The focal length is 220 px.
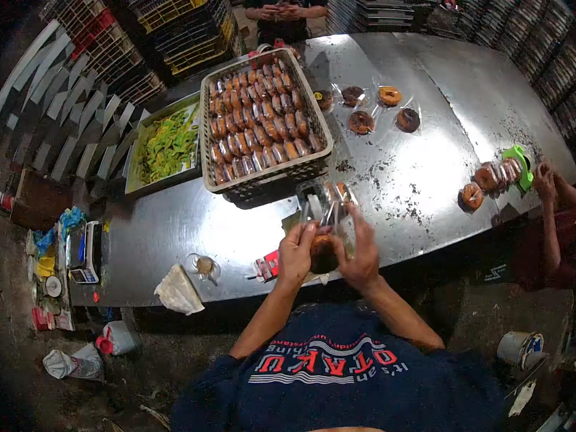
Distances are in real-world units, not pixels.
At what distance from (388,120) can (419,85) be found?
286mm

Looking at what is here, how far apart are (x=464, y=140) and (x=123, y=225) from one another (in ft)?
4.992

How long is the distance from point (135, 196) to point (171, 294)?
1.519ft

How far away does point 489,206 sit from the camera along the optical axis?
0.561 metres

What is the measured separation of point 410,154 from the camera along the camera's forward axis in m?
0.680

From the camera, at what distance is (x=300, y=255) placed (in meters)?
0.393

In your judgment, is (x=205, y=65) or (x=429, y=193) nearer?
(x=429, y=193)

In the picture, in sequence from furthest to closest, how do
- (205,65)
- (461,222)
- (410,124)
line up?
(205,65)
(410,124)
(461,222)

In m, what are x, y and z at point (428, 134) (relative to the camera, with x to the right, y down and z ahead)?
(0.528, -0.313, 0.676)

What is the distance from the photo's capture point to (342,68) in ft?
2.629

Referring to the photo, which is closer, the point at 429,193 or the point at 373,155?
the point at 429,193

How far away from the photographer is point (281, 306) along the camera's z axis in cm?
38.5

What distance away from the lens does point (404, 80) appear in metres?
0.736

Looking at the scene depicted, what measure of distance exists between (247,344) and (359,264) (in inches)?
10.89

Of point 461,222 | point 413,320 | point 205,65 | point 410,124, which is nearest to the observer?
point 413,320

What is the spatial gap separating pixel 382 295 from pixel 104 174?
3.883 feet

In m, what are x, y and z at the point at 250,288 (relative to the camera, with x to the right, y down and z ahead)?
(-0.119, 0.228, 0.666)

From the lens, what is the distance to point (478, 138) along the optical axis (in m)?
0.630

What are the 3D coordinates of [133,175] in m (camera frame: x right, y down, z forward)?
(-0.720, -0.188, 0.834)

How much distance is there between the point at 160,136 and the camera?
2.747ft

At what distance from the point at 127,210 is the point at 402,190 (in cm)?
112.2

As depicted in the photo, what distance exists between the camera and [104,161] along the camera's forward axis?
75.1cm
